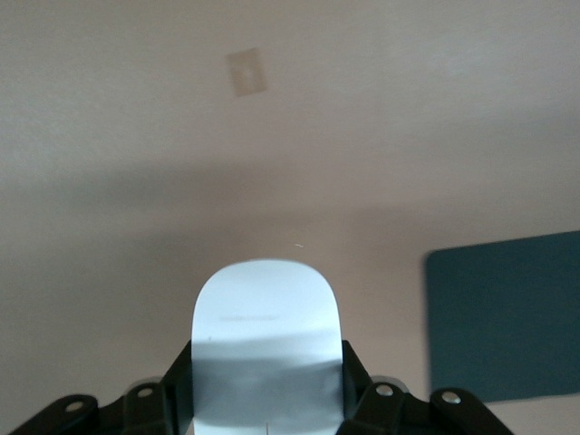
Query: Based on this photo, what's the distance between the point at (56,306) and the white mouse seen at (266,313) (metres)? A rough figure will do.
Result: 0.25 m
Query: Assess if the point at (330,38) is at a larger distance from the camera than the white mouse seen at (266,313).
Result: yes
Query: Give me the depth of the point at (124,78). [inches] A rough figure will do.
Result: 10 in
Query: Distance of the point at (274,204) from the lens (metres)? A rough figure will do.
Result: 0.28 m
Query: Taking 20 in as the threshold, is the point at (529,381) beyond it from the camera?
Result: no
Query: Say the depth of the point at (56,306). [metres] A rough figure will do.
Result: 0.30 m
